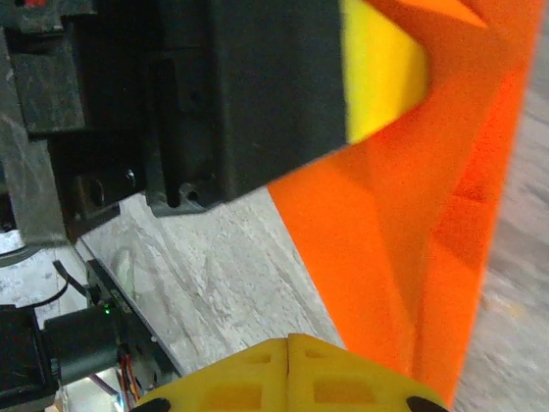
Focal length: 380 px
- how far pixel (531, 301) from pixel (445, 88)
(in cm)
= 6.5
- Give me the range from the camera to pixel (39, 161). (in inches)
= 2.9
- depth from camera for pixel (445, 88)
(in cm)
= 11.2
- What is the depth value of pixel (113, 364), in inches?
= 14.3
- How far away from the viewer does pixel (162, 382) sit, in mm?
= 315
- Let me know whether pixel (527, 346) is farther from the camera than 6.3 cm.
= Yes.
